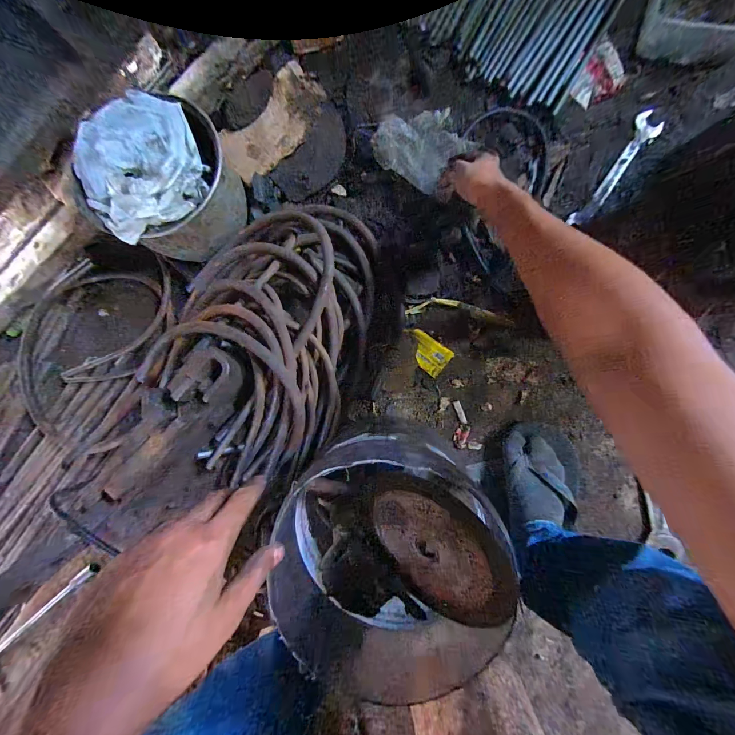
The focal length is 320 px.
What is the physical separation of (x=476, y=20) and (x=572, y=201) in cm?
36.1

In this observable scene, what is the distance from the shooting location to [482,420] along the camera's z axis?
0.567 meters

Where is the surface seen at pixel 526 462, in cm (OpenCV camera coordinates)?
(26.2, 15.7, 52.4)

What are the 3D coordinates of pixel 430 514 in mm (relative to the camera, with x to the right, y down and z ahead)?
(68, 157, 341)

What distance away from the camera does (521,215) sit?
0.343 m

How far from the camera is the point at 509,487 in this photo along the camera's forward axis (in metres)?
0.533

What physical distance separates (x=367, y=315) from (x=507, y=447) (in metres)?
0.332

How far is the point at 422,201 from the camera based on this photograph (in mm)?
578

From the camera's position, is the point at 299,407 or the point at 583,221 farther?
the point at 583,221

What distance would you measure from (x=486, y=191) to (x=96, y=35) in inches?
29.30

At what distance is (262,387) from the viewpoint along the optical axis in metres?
0.457

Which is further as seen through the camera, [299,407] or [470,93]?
[470,93]

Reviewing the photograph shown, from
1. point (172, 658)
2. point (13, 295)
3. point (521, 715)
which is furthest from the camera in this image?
point (13, 295)

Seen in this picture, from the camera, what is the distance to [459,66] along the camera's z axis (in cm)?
57.1

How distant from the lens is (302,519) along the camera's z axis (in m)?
0.416

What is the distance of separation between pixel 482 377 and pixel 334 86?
0.616 m

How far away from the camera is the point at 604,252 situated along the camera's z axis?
0.888 ft

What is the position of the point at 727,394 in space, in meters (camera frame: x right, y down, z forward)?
(0.212, 0.016, 0.187)

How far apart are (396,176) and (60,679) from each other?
685mm

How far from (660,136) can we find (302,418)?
75.7 cm

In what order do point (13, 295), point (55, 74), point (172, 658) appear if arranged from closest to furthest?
point (172, 658), point (55, 74), point (13, 295)

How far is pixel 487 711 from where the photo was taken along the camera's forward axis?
459 millimetres

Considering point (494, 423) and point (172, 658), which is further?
point (494, 423)
